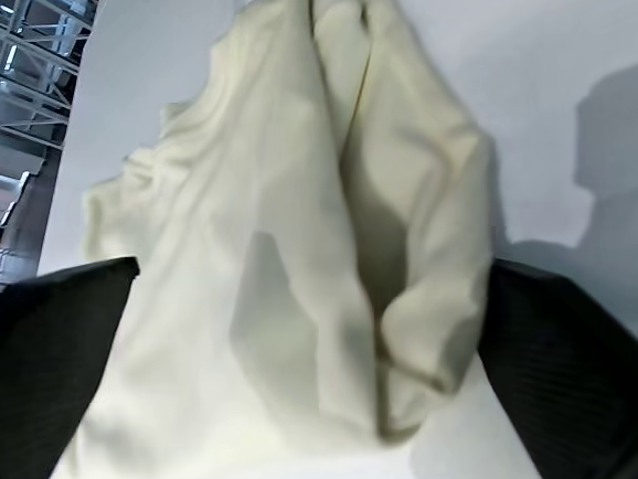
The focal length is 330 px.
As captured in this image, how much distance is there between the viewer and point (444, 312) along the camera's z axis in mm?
69

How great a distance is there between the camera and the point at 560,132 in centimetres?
8.8

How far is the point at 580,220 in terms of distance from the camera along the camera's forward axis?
81 mm

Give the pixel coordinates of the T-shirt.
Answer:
[296,244]

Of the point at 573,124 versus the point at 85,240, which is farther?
the point at 85,240

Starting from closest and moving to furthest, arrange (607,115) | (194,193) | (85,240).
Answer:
(607,115), (194,193), (85,240)

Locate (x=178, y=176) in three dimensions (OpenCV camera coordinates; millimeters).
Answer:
(-83, -37, 200)

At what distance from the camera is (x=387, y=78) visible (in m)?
0.112

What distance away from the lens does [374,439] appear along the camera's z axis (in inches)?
2.70

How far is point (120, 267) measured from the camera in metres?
0.093

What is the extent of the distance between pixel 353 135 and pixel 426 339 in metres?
0.072

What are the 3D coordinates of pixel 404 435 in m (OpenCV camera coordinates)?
(0.018, 0.042, 0.070)

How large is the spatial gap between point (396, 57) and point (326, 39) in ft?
0.087

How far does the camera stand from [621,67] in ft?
0.270

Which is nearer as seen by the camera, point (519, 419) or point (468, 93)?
point (519, 419)

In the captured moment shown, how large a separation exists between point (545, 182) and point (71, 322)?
11.7 cm

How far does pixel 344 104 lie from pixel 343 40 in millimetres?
23

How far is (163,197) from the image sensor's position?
20.9 cm
